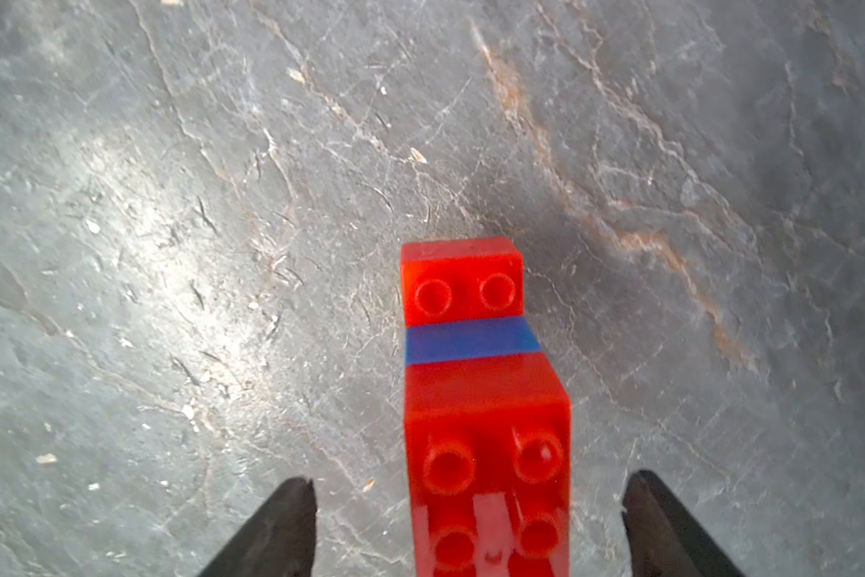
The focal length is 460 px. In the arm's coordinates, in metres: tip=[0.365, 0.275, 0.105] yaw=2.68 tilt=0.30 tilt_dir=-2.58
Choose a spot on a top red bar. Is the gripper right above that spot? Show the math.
Top red bar: at (490, 499)
Going straight down, the gripper lands at: (472, 517)
Gap right in the picture ~ 0.002 m
Gap up in the picture ~ 0.009 m
Picture right, in the arm's axes = (cos(yaw), sin(yaw)) = (cos(2.68), sin(2.68)) = (-0.895, 0.445)
Picture up, in the arm's axes = (-sin(yaw), cos(yaw)) = (-0.445, -0.895)
Move = gap right * picture right + gap up * picture up = 0.002 * (-0.895, 0.445) + 0.009 * (-0.445, -0.895) = (-0.006, -0.007) m
Goal = tip + move = (0.365, 0.275) + (-0.006, -0.007) = (0.359, 0.268) m
Length of the move = sqrt((-0.006)**2 + (-0.007)**2) = 0.009 m
Lined up (within 0.02 m)? 0.009 < 0.02, so yes
